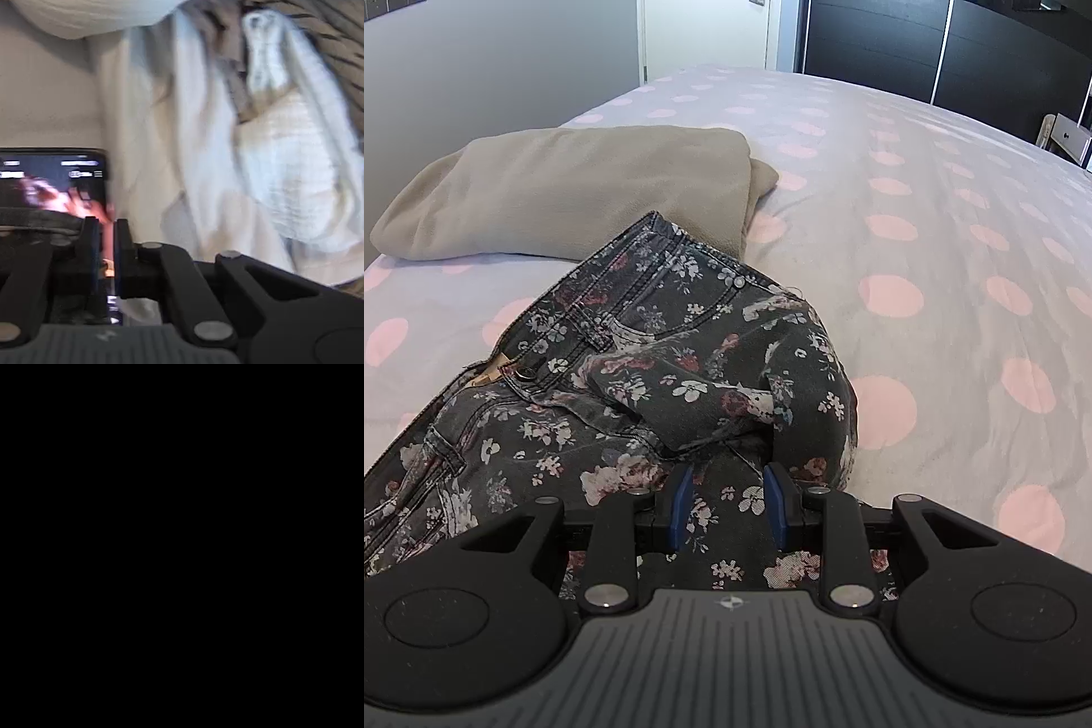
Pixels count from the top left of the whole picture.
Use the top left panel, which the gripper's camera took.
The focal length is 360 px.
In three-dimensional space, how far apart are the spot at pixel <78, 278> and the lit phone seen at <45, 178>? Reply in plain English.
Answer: The direct distance between the spot at pixel <78, 278> and the lit phone seen at <45, 178> works out to 113 millimeters.
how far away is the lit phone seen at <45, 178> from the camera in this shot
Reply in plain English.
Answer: The lit phone seen at <45, 178> is at a depth of 187 millimeters.
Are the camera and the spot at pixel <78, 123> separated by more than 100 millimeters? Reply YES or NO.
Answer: YES
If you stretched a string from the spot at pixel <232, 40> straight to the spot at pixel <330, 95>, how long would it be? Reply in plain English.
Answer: In the real scene, the spot at pixel <232, 40> and the spot at pixel <330, 95> are separated by 65 millimeters, point to point.
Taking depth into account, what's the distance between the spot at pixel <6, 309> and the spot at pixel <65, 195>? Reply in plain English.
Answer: The spot at pixel <6, 309> and the spot at pixel <65, 195> are 134 millimeters apart.
